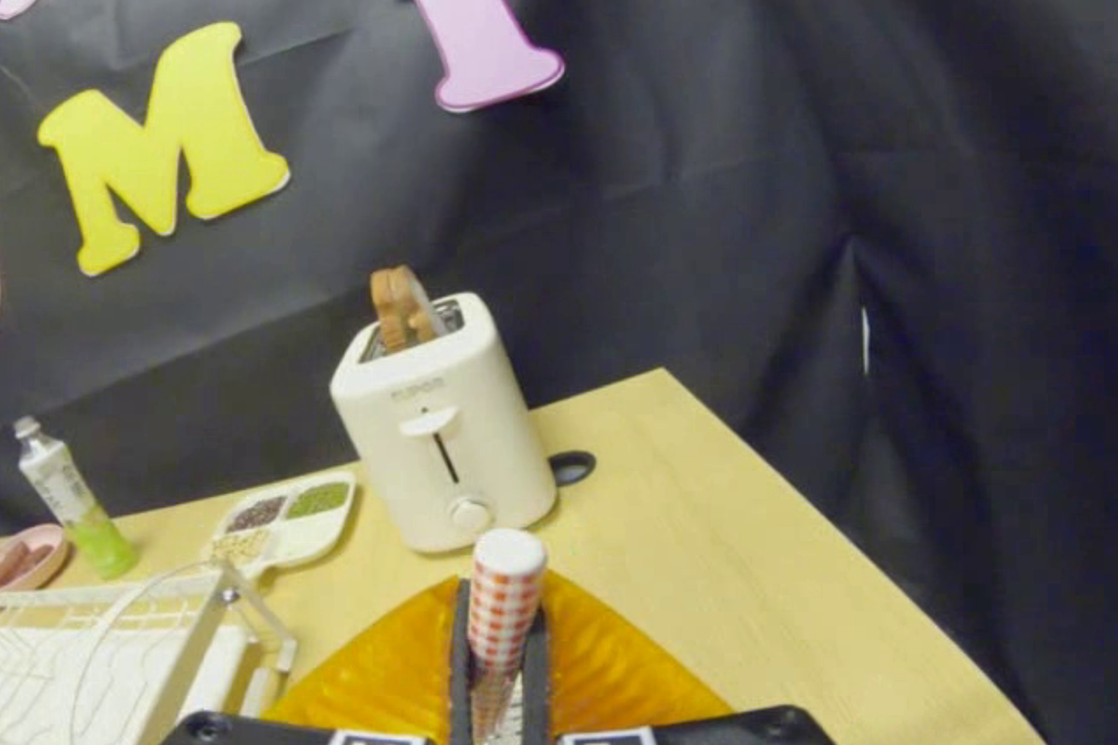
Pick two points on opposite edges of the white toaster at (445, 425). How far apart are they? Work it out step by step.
Actual size ≈ 12.4 cm
Edges: (360, 460), (522, 395)
Apparent size = sqrt((522 - 360)^2 + (460 - 395)^2) = 175 px
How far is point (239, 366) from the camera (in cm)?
68.3
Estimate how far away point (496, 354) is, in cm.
37.5
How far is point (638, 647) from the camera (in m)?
0.094
